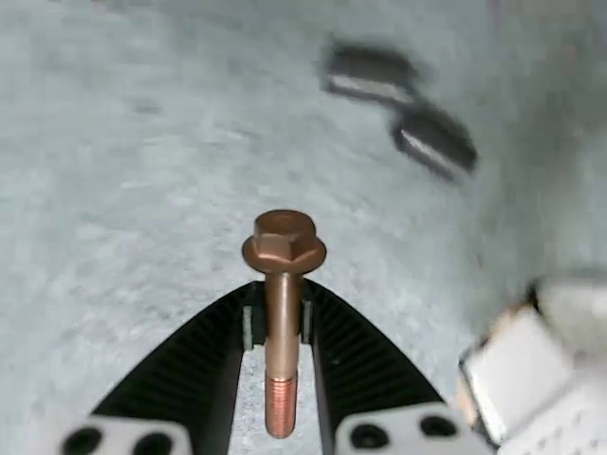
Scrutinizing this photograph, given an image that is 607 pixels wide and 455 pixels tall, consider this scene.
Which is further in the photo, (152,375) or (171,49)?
(171,49)

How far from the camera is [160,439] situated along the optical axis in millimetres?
73

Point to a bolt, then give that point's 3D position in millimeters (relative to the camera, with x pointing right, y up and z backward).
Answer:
(283, 247), at (-2, -7, -116)

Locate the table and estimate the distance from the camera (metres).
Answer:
(143, 190), 0.203 metres

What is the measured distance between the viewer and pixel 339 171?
0.202 meters

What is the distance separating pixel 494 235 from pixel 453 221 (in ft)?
0.073

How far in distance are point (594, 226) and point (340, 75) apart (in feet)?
0.484

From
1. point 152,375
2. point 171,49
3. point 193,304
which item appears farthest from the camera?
point 193,304

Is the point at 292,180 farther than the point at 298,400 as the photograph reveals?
No

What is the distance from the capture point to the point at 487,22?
0.579ft

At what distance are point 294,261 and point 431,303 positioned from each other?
14.0 cm

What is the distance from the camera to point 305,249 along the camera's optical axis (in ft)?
0.386

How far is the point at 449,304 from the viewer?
23.0 centimetres

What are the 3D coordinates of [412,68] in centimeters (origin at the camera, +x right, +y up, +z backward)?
(5.1, 6.5, -18.4)

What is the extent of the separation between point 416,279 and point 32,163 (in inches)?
7.69

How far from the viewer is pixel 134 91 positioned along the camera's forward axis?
0.185 m

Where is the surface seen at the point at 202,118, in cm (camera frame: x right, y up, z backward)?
(-3.9, 4.5, -19.0)

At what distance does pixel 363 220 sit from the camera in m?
0.213

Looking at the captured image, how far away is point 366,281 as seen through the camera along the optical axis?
226 mm
